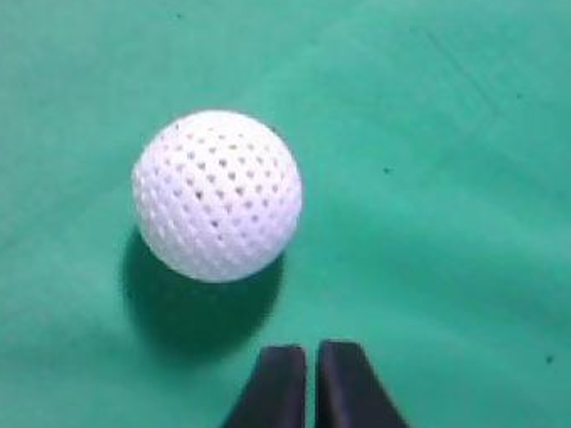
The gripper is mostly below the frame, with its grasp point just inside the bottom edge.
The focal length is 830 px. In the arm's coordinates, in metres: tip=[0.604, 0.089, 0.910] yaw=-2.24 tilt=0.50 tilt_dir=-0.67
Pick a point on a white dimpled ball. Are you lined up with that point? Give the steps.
White dimpled ball: at (218, 182)
Going straight down, the gripper lands at: (312, 360)
Gap right in the picture ≈ -0.021 m
Gap up in the picture ≈ 0.039 m
Picture right, in the arm's axes = (cos(yaw), sin(yaw)) = (cos(-2.24), sin(-2.24)) = (-0.620, -0.784)
Picture up, in the arm's axes = (-sin(yaw), cos(yaw)) = (0.784, -0.620)
Move = gap right × picture right + gap up × picture up = -0.021 × (-0.620, -0.784) + 0.039 × (0.784, -0.620) = (0.044, -0.008) m
Target = tip + move = (0.604, 0.089) + (0.044, -0.008) = (0.648, 0.081) m
Distance to move = √(0.044² + (-0.008)²) = 0.045 m
Lined up (within 0.02 m)? 0.045 ≥ 0.02, so no
